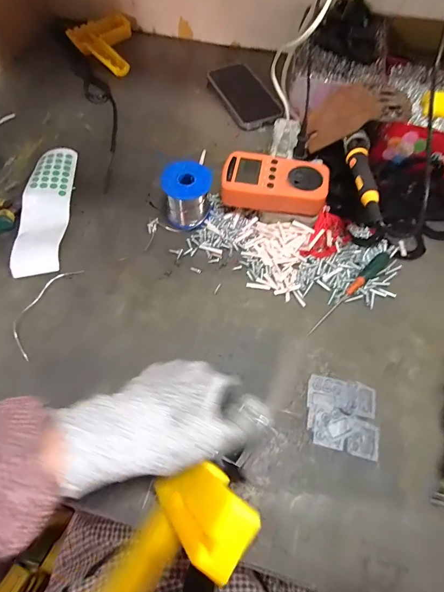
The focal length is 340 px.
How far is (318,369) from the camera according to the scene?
1.233 ft

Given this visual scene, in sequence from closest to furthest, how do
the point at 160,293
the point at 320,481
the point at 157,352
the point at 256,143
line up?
the point at 320,481, the point at 157,352, the point at 160,293, the point at 256,143

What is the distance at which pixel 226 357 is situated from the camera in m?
0.378

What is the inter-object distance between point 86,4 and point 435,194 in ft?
2.674

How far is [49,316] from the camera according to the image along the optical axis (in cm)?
38.4

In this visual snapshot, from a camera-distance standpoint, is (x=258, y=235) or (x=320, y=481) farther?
(x=258, y=235)

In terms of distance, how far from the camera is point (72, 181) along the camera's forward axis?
0.475 meters

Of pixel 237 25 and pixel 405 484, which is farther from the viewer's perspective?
pixel 237 25

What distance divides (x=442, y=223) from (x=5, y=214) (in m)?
0.580

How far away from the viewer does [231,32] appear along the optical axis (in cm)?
64.1

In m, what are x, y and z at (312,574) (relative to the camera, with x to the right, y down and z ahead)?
(0.076, 0.234, 0.297)

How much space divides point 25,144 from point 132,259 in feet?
0.924

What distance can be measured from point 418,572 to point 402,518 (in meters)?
0.037

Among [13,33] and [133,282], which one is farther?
[13,33]

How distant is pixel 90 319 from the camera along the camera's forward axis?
15.18 inches

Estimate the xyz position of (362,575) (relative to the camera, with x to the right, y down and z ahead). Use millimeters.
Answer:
(118, 236, 300)

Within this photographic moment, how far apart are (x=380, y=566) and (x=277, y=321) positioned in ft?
0.765

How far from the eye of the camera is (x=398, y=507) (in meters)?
0.320

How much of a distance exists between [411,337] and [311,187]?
20.7 centimetres

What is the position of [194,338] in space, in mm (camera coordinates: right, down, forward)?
(-31, 47, 385)

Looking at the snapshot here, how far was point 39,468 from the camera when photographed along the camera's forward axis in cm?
21.2

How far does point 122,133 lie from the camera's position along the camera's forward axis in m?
0.529

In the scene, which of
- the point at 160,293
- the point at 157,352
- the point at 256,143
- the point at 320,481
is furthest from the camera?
the point at 256,143
